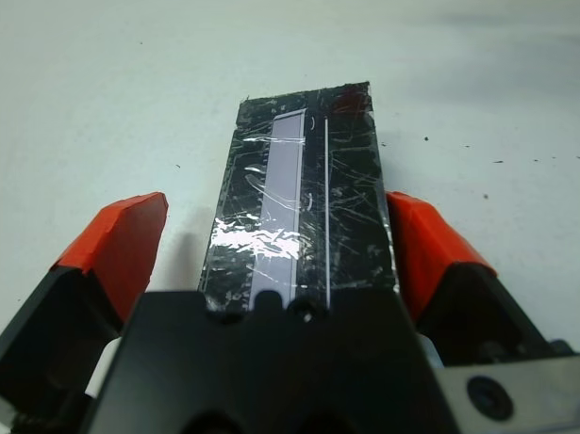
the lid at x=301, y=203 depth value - 9.8 centimeters
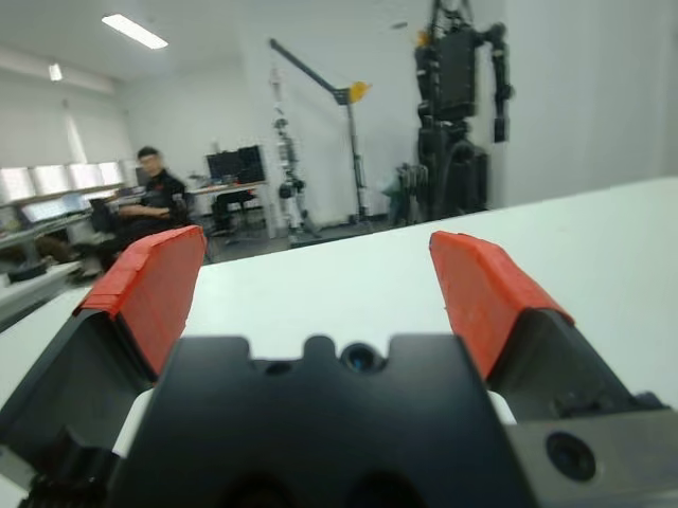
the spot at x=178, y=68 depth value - 453.7 centimeters
